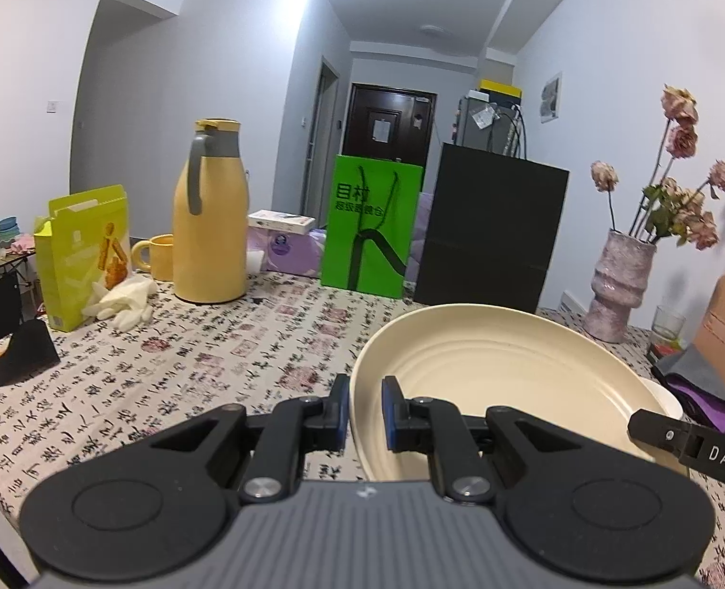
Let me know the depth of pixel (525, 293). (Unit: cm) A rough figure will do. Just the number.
68

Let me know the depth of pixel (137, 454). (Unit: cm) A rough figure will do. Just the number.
6

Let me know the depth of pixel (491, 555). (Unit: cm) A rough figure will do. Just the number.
4

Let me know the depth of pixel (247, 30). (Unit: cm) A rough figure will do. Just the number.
245

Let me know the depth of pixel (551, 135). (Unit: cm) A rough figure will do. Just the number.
209

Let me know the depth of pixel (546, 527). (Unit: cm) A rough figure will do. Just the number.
4

